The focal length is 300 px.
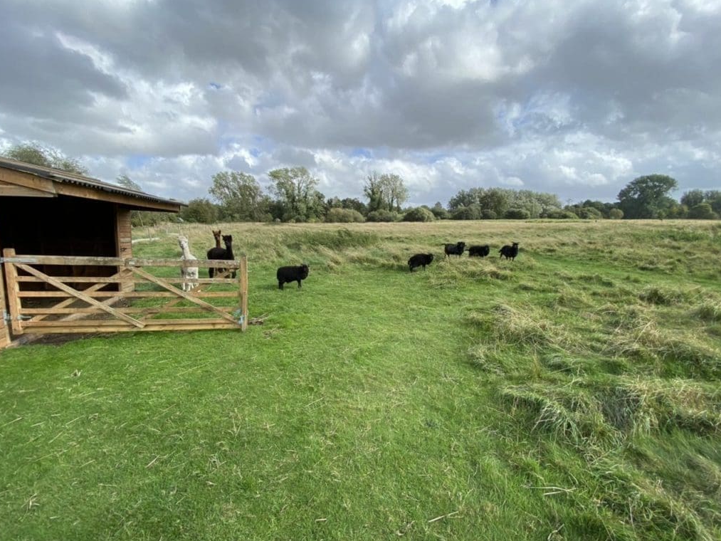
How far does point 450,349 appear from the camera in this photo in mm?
5667

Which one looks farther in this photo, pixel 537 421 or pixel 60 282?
pixel 60 282

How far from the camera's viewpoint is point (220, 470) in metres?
2.82

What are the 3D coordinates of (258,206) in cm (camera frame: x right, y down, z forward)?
(-1971, -1232, 5726)

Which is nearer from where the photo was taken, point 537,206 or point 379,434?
point 379,434

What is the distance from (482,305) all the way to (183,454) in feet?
24.4

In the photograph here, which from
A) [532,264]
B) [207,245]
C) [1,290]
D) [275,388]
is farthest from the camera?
[207,245]

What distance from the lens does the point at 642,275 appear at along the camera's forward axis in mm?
12548

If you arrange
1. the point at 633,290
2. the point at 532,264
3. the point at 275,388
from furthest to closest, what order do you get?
the point at 532,264
the point at 633,290
the point at 275,388

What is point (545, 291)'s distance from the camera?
9.83m

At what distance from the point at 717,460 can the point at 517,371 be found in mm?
2084

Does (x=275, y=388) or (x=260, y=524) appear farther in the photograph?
(x=275, y=388)

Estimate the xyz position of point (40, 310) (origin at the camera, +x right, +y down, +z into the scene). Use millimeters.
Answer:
(-5668, 711, 5223)

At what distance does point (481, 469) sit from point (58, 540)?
138 inches

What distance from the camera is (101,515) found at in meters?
2.38

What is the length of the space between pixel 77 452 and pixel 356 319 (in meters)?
5.12

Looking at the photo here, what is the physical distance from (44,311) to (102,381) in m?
2.40

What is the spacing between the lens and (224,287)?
32.6ft

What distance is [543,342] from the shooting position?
5.69 m

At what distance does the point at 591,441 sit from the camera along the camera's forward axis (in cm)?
323

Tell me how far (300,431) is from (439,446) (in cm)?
153

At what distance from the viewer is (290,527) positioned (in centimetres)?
233

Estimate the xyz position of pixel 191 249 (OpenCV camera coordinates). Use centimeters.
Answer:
(-1027, -127, 1793)
